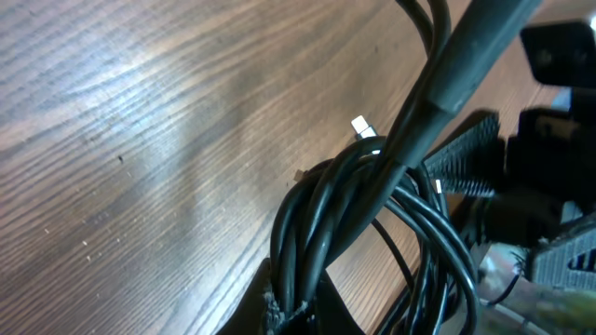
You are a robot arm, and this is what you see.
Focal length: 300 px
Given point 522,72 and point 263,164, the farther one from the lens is point 522,72.
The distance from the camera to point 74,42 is 19.9 cm.
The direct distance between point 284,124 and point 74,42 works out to 16.5 cm.
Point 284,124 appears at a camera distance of 28.4 cm.
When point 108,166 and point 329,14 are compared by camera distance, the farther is point 329,14.
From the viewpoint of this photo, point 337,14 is 31.4 cm away.
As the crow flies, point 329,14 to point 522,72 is 43.2 cm.
